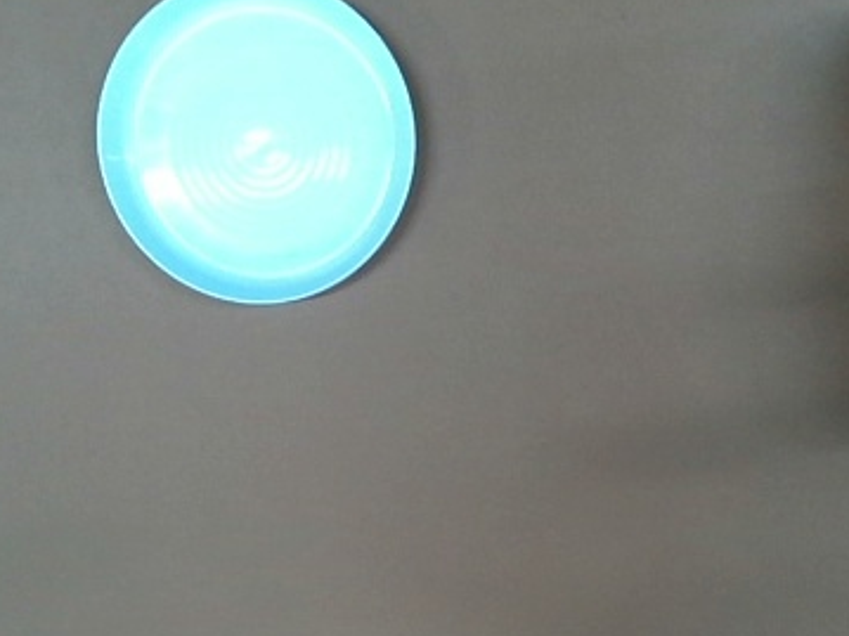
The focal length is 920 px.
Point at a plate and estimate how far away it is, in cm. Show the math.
Pixel: (254, 135)
Edges: (98, 138), (415, 138)
Size in the image = 415 - 98 = 317 px
Real size ≈ 18.5 cm
Depth = focal length × real size / size in the image = 920 × 18.5 / 317 = 53.7 cm
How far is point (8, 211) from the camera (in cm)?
55.5
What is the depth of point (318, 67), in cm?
52.8
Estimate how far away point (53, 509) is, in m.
0.590
